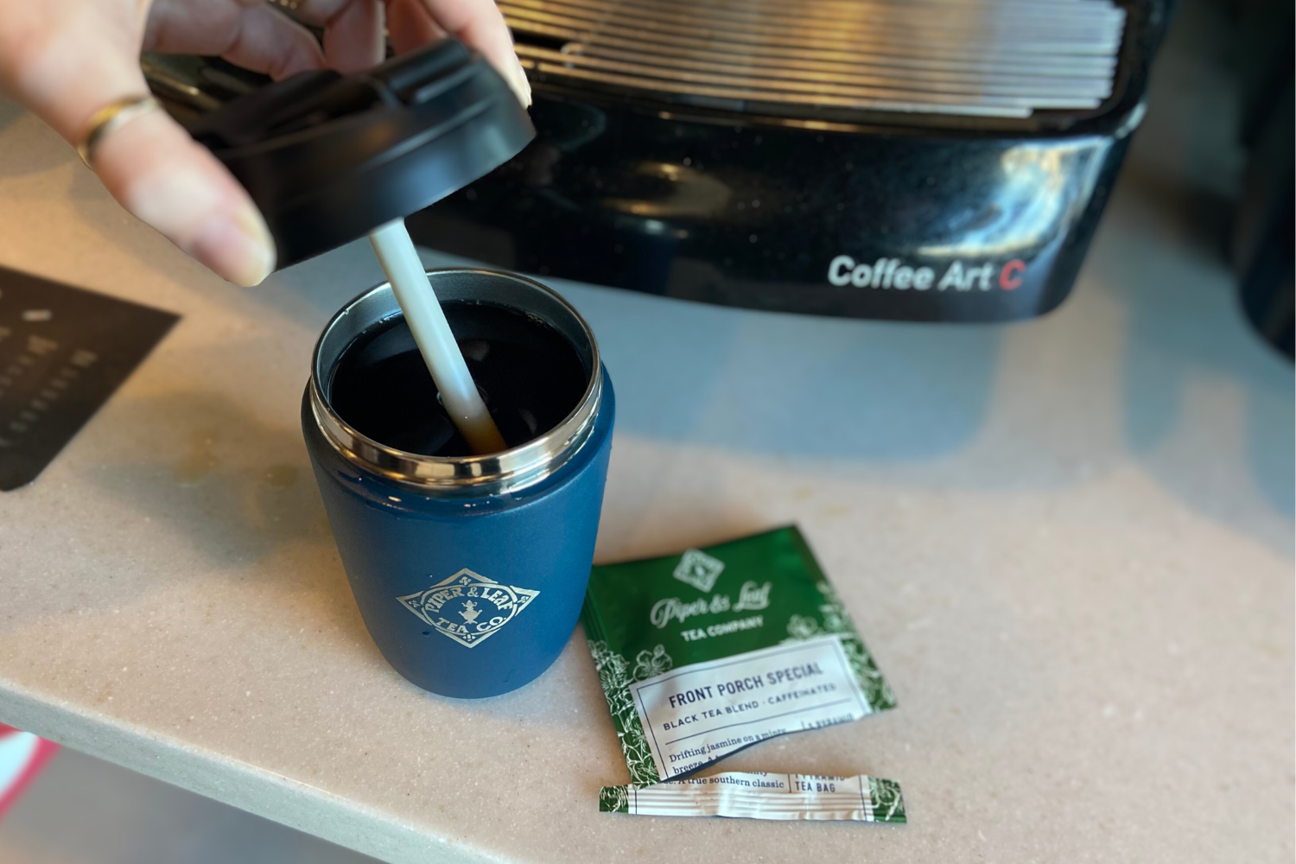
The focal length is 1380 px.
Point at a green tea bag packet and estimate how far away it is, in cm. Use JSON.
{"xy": [723, 651], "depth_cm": 43.3}
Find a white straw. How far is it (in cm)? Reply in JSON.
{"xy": [435, 339], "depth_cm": 33.7}
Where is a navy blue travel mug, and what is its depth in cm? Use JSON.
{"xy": [466, 514], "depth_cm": 33.6}
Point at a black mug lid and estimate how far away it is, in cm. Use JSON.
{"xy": [365, 142], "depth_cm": 27.9}
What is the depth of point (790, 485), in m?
0.512
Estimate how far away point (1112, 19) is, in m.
0.463
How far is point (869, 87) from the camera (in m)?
0.424
